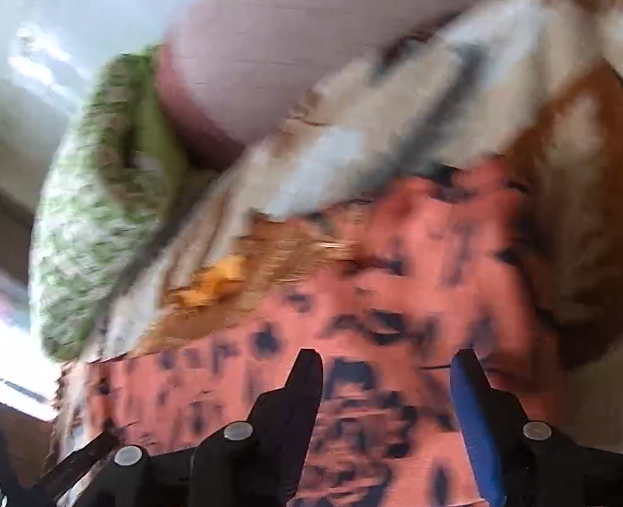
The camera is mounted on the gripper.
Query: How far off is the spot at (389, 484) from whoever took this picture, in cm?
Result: About 11.9 cm from the camera.
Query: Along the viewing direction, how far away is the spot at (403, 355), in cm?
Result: The depth is 13.9 cm.
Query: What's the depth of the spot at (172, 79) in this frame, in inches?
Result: 18.7 in or so.
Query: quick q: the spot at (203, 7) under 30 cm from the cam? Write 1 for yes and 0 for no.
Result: 0
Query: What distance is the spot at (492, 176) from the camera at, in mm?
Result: The spot at (492, 176) sits about 134 mm away.
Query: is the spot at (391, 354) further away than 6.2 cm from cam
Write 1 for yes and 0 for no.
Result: 1
